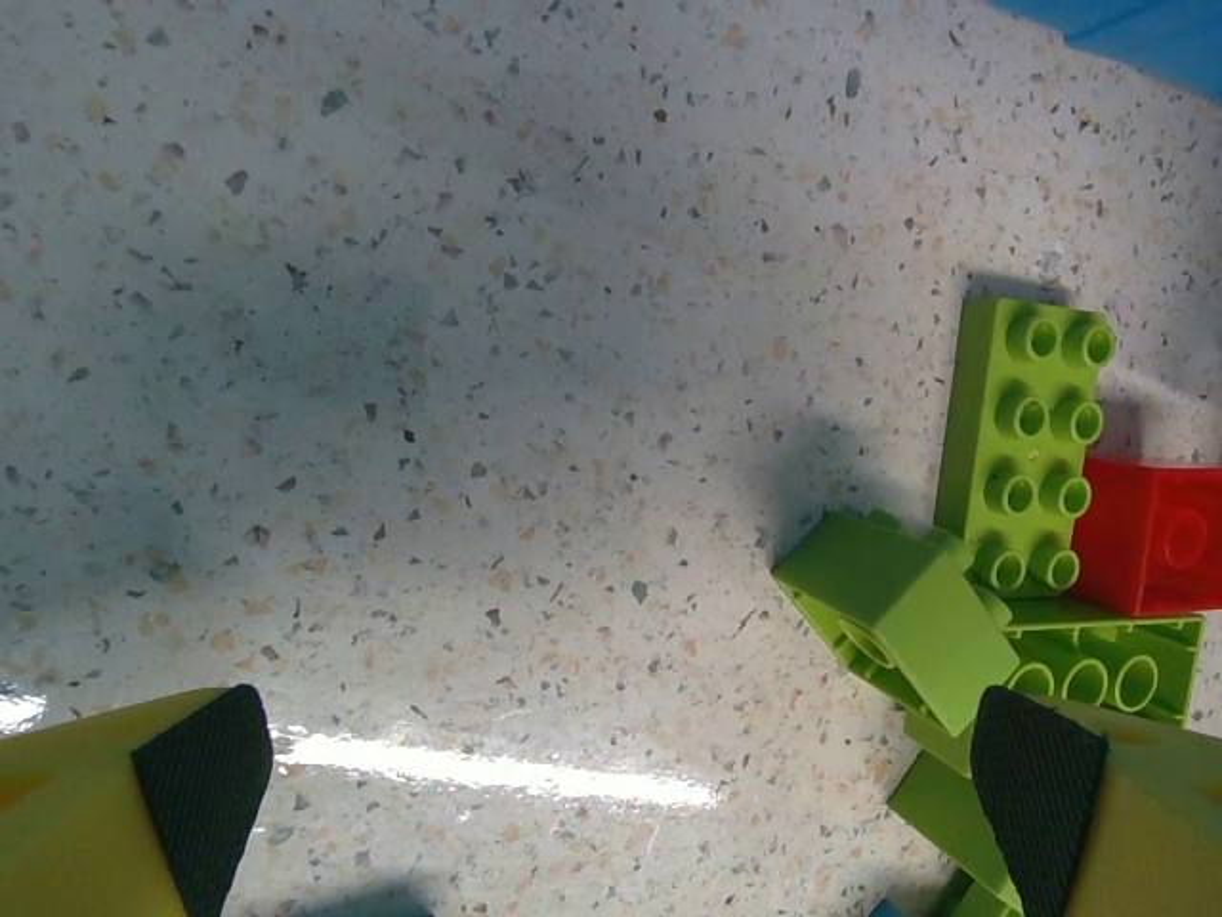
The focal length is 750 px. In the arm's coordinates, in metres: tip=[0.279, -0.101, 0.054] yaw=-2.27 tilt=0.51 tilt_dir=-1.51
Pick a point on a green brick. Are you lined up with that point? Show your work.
Green brick: pixel (1024, 421)
Going straight down, the gripper lands at: (529, 618)
Error right in the picture: about 0.104 m
Error up in the picture: about 0.034 m
Picture right, in the arm's axes = (cos(yaw), sin(yaw)) = (cos(-2.27), sin(-2.27)) = (-0.644, -0.765)
Picture up, in the arm's axes = (-sin(yaw), cos(yaw)) = (0.765, -0.644)
Move = error right * picture right + error up * picture up = 0.104 * (-0.644, -0.765) + 0.034 * (0.765, -0.644) = (-0.041, -0.101) m
Target = tip + move = (0.279, -0.101) + (-0.041, -0.101) = (0.238, -0.202) m
Length of the move = sqrt((-0.041)^2 + (-0.101)^2) = 0.109 m
Lined up (within 0.02 m)? 0.109 >= 0.02, so no
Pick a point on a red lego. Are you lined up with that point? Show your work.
Red lego: pixel (1148, 539)
Going straight down, the gripper lands at: (529, 618)
Error right in the picture: about 0.125 m
Error up in the picture: about 0.010 m
Picture right, in the arm's axes = (cos(yaw), sin(yaw)) = (cos(-2.27), sin(-2.27)) = (-0.644, -0.765)
Picture up, in the arm's axes = (-sin(yaw), cos(yaw)) = (0.765, -0.644)
Move = error right * picture right + error up * picture up = 0.125 * (-0.644, -0.765) + 0.010 * (0.765, -0.644) = (-0.073, -0.102) m
Target = tip + move = (0.279, -0.101) + (-0.073, -0.102) = (0.206, -0.203) m
Length of the move = sqrt((-0.073)^2 + (-0.102)^2) = 0.125 m
Lined up (within 0.02 m)? 0.125 >= 0.02, so no
